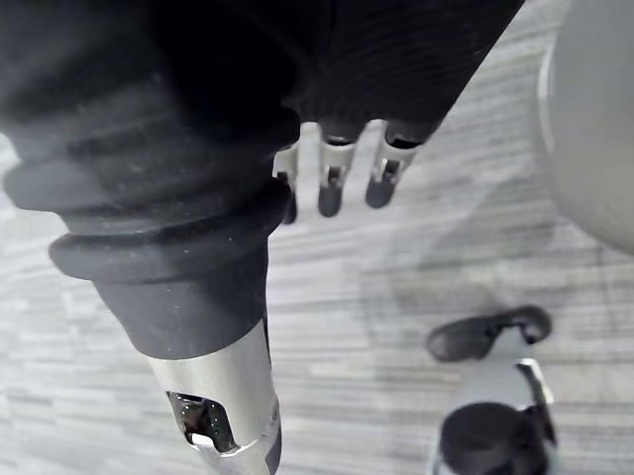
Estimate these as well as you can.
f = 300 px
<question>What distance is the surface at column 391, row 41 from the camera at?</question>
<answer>Depth: 7.0 cm.</answer>
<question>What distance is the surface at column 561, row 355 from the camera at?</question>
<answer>Depth: 49.4 cm.</answer>
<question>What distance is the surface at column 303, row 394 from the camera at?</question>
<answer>Depth: 63.8 cm.</answer>
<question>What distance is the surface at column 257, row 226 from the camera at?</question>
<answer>Depth: 6.1 cm.</answer>
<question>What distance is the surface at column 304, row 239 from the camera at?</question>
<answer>Depth: 60.0 cm.</answer>
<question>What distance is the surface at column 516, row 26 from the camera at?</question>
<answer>Depth: 45.6 cm.</answer>
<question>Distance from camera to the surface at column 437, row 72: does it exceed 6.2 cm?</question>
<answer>Yes</answer>
